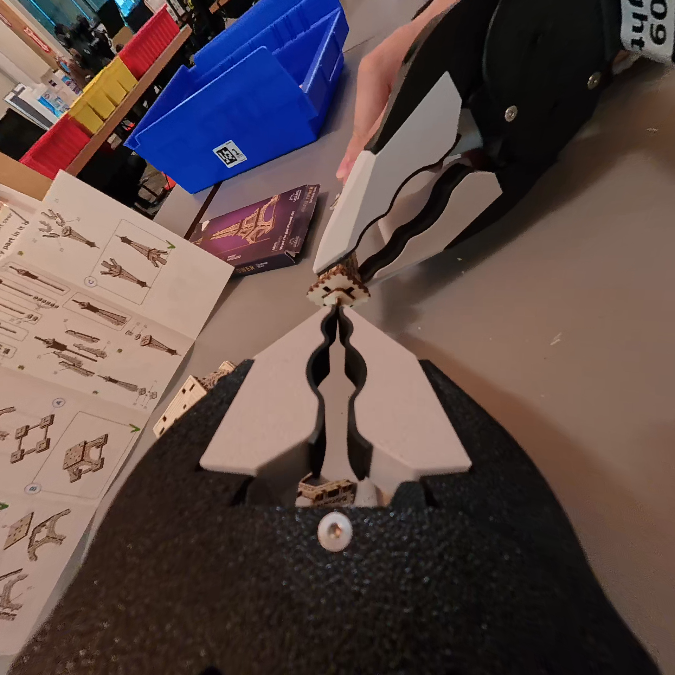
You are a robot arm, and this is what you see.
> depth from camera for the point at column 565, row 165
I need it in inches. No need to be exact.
7
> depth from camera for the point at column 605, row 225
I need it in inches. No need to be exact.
6
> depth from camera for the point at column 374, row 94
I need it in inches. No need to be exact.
6
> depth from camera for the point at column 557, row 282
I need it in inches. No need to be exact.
6
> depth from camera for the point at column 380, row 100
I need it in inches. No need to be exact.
6
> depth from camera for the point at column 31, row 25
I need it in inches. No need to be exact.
168
